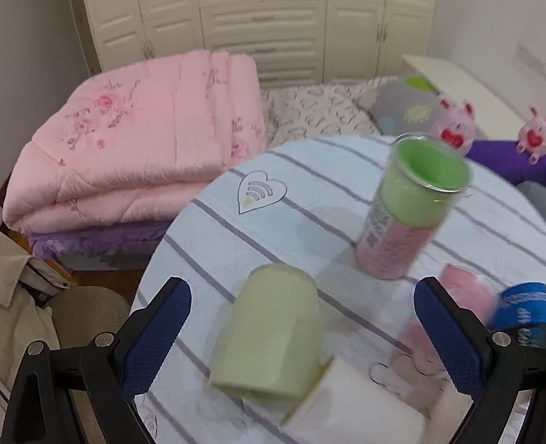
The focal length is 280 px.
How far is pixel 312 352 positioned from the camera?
7.10 inches

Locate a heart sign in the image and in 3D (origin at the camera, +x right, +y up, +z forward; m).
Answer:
(261, 192), at (-0.014, 0.036, 0.348)

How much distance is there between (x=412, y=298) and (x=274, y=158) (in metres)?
0.26

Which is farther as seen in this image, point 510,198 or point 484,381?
point 510,198

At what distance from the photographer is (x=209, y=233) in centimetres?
31.6

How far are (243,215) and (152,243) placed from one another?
638 mm

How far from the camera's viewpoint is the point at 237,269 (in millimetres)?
286

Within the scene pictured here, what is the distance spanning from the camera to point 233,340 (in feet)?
0.59

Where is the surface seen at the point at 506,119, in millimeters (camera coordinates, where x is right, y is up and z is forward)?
(1045, 448, 881)

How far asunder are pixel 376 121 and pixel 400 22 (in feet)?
3.38

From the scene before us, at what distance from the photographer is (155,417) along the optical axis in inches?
7.51

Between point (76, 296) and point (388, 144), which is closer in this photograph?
point (388, 144)

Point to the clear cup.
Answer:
(408,215)

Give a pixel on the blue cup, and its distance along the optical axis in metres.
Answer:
[522, 311], 0.167 metres

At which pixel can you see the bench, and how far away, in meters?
(225, 229), 0.319 meters

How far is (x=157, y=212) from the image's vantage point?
2.462 ft

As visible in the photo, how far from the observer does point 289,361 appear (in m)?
0.17

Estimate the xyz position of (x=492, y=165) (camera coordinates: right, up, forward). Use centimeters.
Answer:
(56.9, 13.9, 56.1)

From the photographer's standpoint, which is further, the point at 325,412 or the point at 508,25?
the point at 508,25

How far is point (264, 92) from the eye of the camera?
1.41m

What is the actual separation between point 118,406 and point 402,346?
0.24 metres
